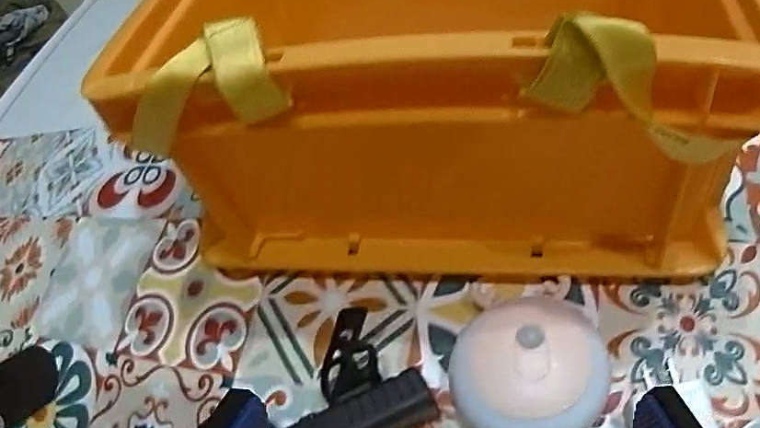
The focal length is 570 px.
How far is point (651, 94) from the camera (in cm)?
17.8
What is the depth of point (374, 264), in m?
0.291
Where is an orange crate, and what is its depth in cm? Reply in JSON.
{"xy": [459, 157], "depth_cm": 22.9}
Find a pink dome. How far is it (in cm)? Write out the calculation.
Pixel: (528, 378)
Opposite edges: (453, 404), (607, 350)
Size in pixels = sqrt((607 - 453)**2 + (404 - 350)**2) = 163 px
Real size ~ 7.0 cm
Distance from the camera = focal length * real size / size in pixels = 570 * 7.0 / 163 = 24.5 cm
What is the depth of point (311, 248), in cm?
30.2
